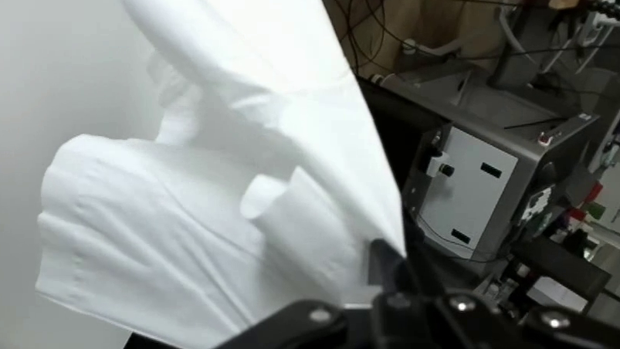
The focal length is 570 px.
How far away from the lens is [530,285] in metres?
2.505

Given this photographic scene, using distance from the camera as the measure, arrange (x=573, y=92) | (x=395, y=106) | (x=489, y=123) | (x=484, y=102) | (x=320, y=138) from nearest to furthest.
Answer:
1. (x=320, y=138)
2. (x=395, y=106)
3. (x=489, y=123)
4. (x=484, y=102)
5. (x=573, y=92)

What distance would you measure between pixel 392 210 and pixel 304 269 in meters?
0.032

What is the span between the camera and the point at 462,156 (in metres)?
2.219

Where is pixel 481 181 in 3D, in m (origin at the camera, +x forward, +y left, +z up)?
(2.216, -0.663, -0.028)

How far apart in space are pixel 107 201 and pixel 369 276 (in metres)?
0.088

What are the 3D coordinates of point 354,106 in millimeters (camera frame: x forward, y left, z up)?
(176, -13, 21)

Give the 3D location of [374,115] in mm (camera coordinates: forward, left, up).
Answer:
(2091, -235, 213)

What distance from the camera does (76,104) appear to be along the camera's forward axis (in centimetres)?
59.0

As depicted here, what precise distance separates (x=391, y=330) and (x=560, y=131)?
2421mm

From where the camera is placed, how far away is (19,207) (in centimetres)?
59.1

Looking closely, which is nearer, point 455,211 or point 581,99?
point 455,211

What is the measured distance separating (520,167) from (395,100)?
52.4cm

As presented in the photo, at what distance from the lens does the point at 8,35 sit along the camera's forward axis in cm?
50.7

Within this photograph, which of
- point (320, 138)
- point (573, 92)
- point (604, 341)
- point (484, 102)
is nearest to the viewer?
point (604, 341)

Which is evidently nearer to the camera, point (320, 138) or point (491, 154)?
point (320, 138)

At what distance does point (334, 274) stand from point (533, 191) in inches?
89.07

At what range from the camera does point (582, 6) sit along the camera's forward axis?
1481mm

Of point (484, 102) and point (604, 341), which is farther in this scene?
point (484, 102)

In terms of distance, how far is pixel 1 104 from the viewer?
528 mm

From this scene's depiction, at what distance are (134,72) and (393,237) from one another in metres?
0.532

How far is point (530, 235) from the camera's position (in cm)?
259.9

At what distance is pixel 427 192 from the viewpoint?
2.354 m
